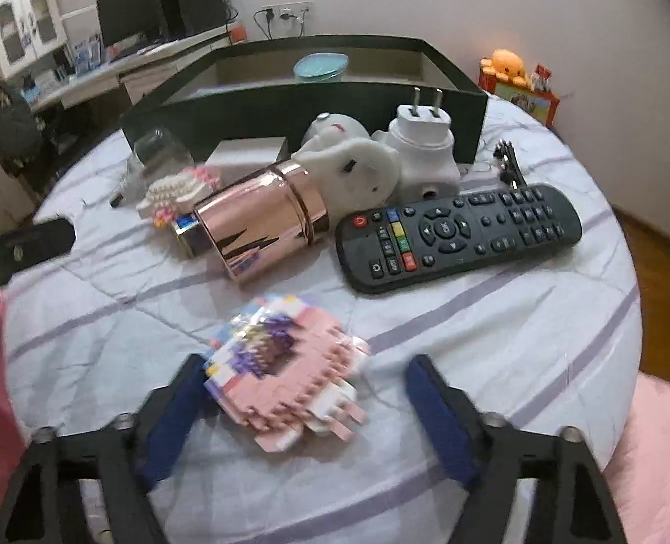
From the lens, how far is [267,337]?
0.105 meters

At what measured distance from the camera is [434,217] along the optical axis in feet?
0.491

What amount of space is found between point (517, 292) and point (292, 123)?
6.88 inches

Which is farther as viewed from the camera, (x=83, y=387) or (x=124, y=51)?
(x=124, y=51)

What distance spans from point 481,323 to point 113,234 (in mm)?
227

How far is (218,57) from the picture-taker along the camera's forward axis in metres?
0.326

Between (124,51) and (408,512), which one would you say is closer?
(408,512)

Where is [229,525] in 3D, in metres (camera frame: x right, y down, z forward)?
(-0.035, 0.089, 0.076)

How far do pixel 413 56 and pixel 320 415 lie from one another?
0.415 meters

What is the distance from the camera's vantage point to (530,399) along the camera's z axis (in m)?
0.102

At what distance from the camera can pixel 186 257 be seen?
0.155 metres

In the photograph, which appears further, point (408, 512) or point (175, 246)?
point (175, 246)

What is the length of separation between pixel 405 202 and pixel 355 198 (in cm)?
3.3

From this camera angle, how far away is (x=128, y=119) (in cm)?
18.2

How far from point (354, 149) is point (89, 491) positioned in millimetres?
201

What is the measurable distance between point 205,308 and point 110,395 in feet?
0.209

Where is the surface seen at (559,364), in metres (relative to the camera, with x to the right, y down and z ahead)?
(0.105, 0.041, 0.110)

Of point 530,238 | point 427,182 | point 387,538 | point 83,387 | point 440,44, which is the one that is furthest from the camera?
point 440,44

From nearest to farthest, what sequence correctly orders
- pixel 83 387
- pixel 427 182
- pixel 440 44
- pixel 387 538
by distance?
pixel 387 538 → pixel 83 387 → pixel 427 182 → pixel 440 44

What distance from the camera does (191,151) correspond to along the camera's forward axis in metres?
0.212

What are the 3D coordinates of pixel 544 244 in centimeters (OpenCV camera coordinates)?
(11.4, -1.6, 13.9)

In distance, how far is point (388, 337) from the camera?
12.4 cm

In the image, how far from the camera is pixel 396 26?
993 millimetres
